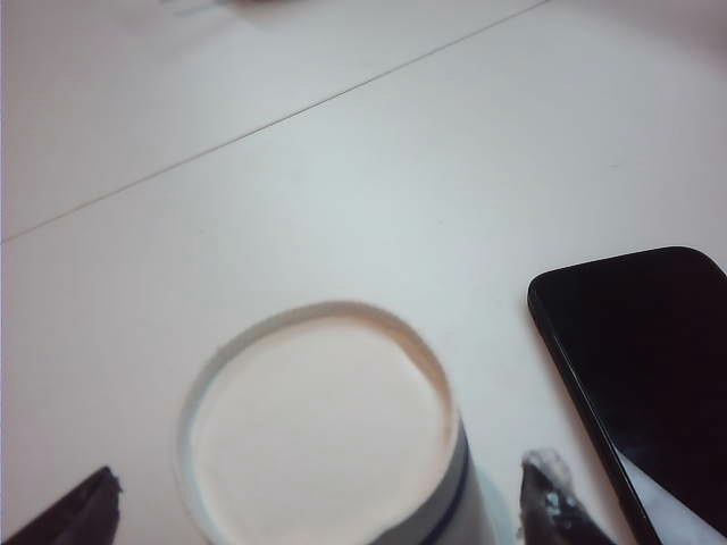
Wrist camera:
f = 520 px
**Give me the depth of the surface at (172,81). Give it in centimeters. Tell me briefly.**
The surface at (172,81) sits 45.0 cm from the camera.

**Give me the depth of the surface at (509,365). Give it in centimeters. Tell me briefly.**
The surface at (509,365) sits 21.4 cm from the camera.

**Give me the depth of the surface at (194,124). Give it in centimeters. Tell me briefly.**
The surface at (194,124) sits 39.3 cm from the camera.

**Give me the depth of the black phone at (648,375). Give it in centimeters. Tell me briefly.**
The black phone at (648,375) sits 19.2 cm from the camera.

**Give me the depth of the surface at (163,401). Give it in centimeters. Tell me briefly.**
The surface at (163,401) sits 22.7 cm from the camera.

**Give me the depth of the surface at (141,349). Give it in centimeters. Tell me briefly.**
The surface at (141,349) sits 24.9 cm from the camera.

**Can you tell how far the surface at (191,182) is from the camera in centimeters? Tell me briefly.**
The estimated depth of the surface at (191,182) from the camera is 34.0 cm.

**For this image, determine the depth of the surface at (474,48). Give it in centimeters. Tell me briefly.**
The surface at (474,48) has a depth from the camera of 40.7 cm.

